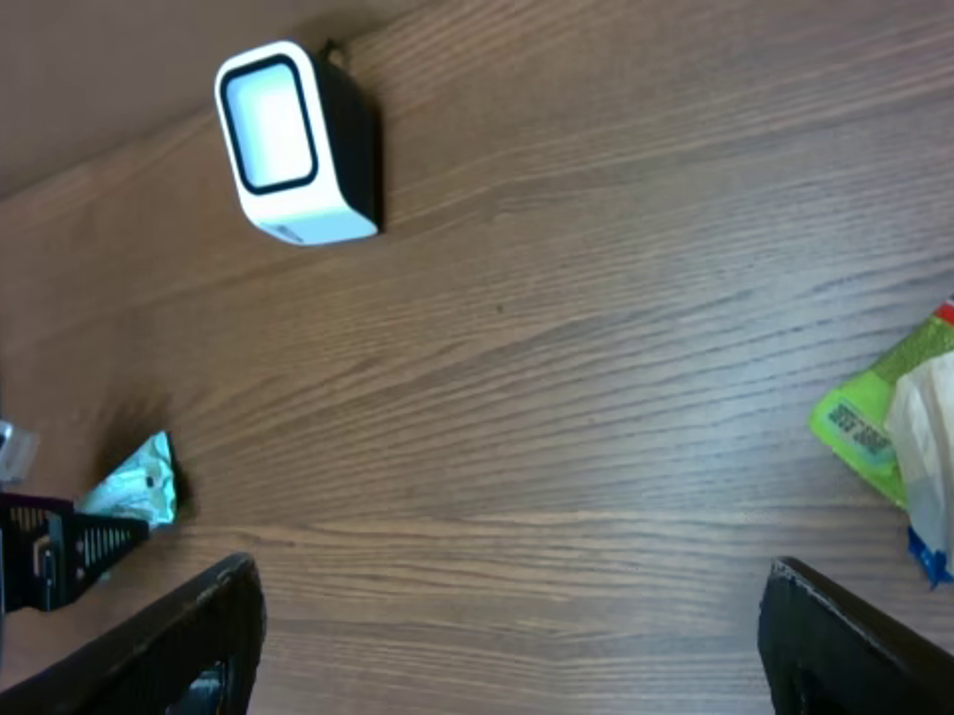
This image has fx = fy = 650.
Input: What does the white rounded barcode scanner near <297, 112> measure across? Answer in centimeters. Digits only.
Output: 10.6
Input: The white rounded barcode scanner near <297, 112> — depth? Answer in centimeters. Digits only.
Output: 42.6
